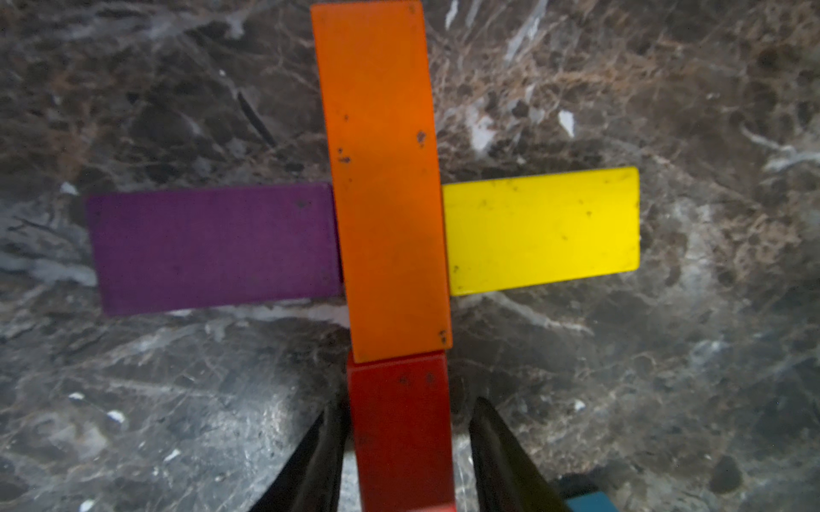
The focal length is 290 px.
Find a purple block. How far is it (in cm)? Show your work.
Location: (212, 248)
Edge pixels: (93, 256), (337, 235)
Size in pixels = sqrt((337 - 93)^2 + (256 - 235)^2) = 245 px
True size: about 5.9 cm
Depth = focal length * true size / size in pixels = 290 * 5.9 / 245 = 7.0 cm
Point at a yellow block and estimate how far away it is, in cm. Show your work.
Location: (541, 231)
Edge pixels: (539, 176), (549, 283)
Size in pixels = sqrt((549 - 539)^2 + (283 - 176)^2) = 107 px
True size: about 3.0 cm
Depth = focal length * true size / size in pixels = 290 * 3.0 / 107 = 8.1 cm
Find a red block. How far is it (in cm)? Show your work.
Location: (400, 442)
Edge pixels: (353, 434), (450, 428)
Size in pixels = sqrt((450 - 353)^2 + (434 - 428)^2) = 97 px
True size: about 2.8 cm
Depth = focal length * true size / size in pixels = 290 * 2.8 / 97 = 8.4 cm
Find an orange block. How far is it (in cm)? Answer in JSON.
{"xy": [381, 178], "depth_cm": 7.7}
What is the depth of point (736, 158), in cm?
10.6
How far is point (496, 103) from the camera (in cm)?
9.3
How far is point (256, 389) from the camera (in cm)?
9.2
